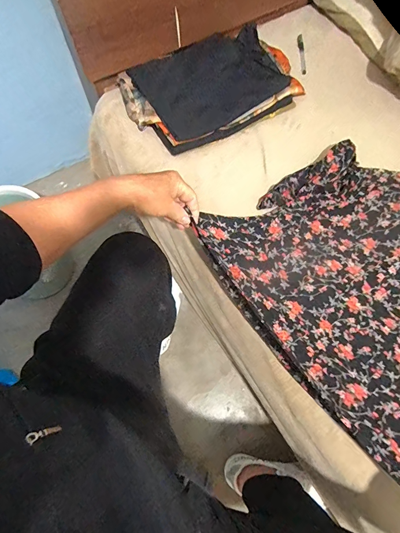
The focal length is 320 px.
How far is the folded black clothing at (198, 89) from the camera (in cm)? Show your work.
Opposite edges: (153, 109), (273, 60)
Physical size parallel to the image plane ≈ 29.7 cm
Size in the image = √((273 − 153)² + (109 − 60)²) = 130 px
Distance = focal length × physical size ÷ size in the image = 320 × 29.7 ÷ 130 = 73.1 cm
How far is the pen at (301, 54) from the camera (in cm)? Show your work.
Opposite edges: (299, 34), (304, 74)
Physical size parallel to the image plane ≈ 10.5 cm
Size in the image = √((304 − 299)² + (74 − 34)²) = 40 px
Distance = focal length × physical size ÷ size in the image = 320 × 10.5 ÷ 40 = 84.0 cm
